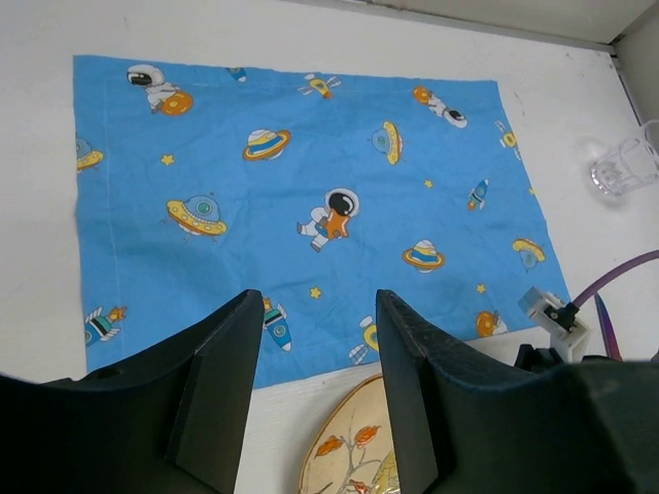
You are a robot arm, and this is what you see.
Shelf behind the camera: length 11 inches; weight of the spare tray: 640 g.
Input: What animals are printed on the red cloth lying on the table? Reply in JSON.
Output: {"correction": "The cloth is blue, not red, and its print is space themed rather than animals, with astronauts, rockets, planets and flying saucers."}
Input: Of the surface at <309, 319> and the surface at <426, 442>, which is a longer way from the camera?
Output: surface at <309, 319>
Input: Of the two, the mat at <309, 154> and the plate at <345, 453>, which is closest to the camera?
Output: plate
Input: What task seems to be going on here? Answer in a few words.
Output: Possibly setting a table
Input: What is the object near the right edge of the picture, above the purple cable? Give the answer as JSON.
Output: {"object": "clear drinking glass"}
Input: What's the camera depth reading for the surface at <455, 454> in meters? Digits only.
Output: 0.063
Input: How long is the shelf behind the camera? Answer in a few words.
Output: 11 inches
Input: Work out how far the plate at <345, 453> is from the mat at <309, 154>. I need it in meters. Digits only.
Output: 0.307
